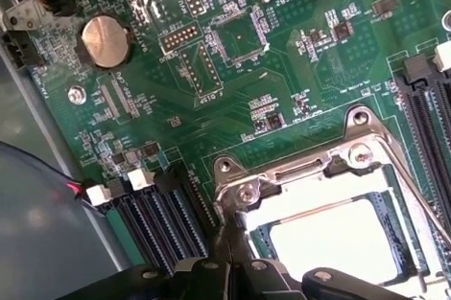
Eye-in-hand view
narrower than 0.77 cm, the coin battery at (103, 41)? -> no
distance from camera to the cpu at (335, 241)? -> around 15.2 cm
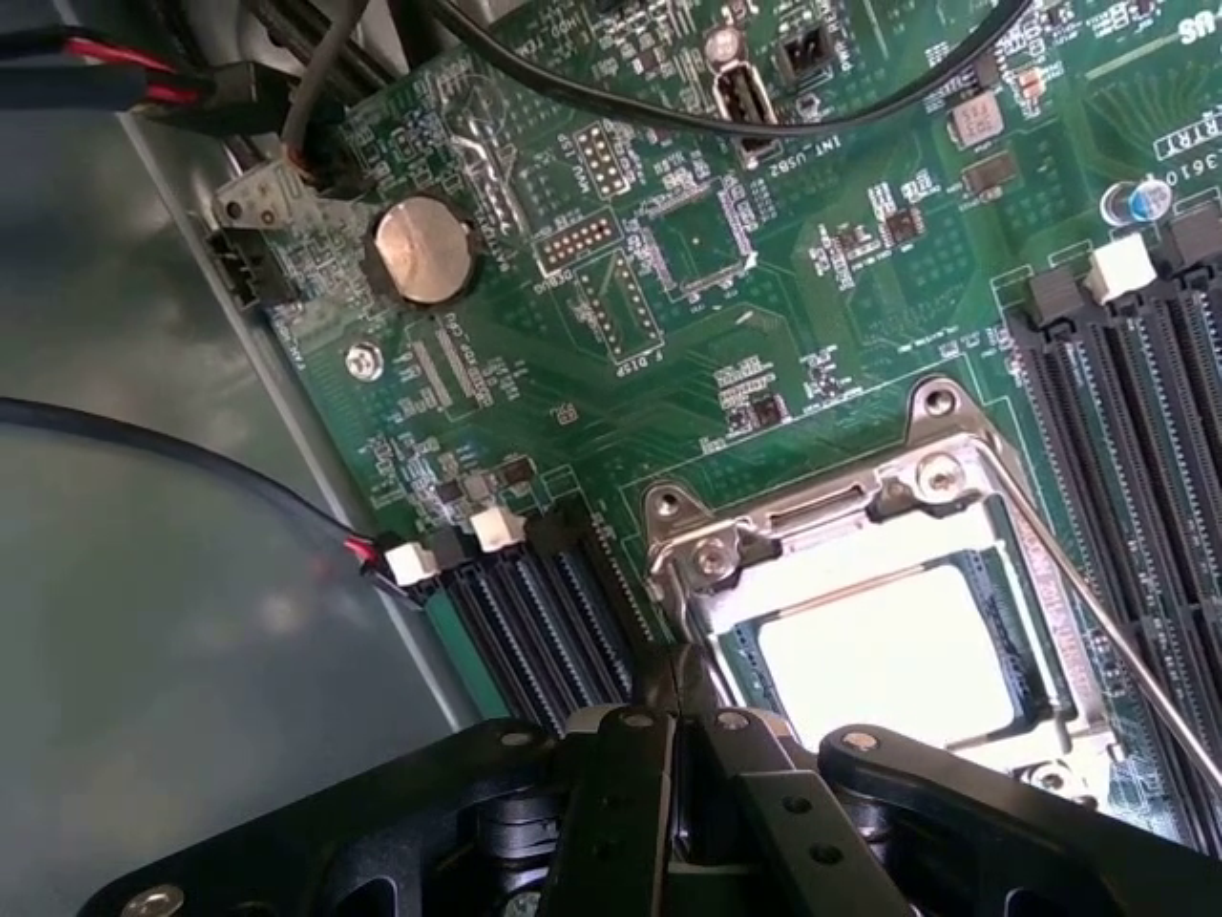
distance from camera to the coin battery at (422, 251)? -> around 14.7 cm
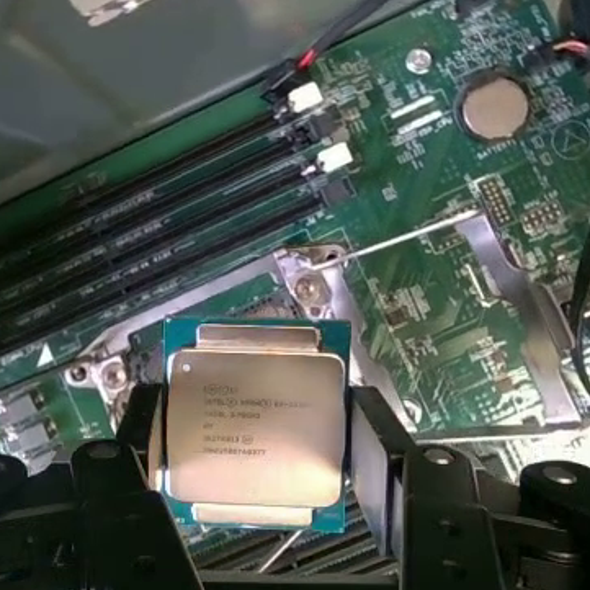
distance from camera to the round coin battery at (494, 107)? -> around 20.5 cm
